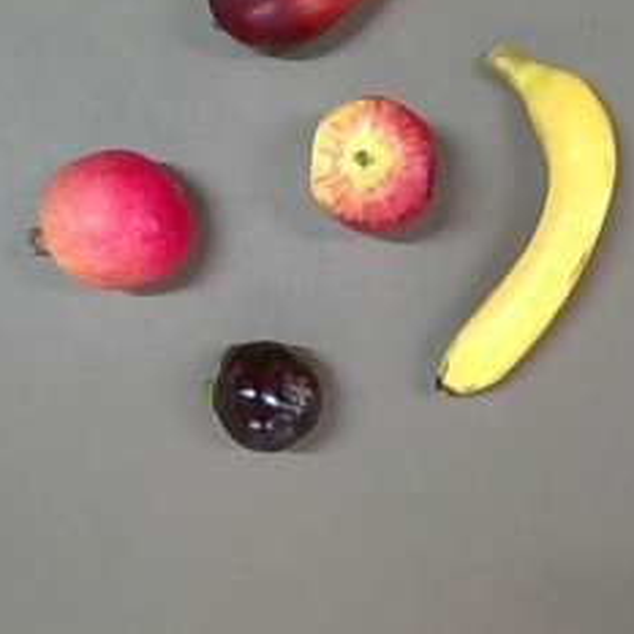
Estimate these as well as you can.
1. Moving from the banana to the bigger all-red fruit seen at (112, 216), does the horizontal pixel coordinate increase? Format: JSON
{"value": "no"}
2. If a divider is placed between the bigger all-red fruit seen at (112, 216) and the banana, on which side of it in the image does the banana end up, right or left? Format: JSON
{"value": "right"}
3. With x increasing toward the image's left edge, which of the red fruit seen at (371, 161) or the dark fruit seen at (262, 393) has the larger x? Format: JSON
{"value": "the dark fruit"}
4. Suppose a coordinate system puts the dark fruit seen at (262, 393) at a higher x than the red fruit seen at (371, 161). Toward which image side, left or right, does x increase? Format: JSON
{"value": "left"}
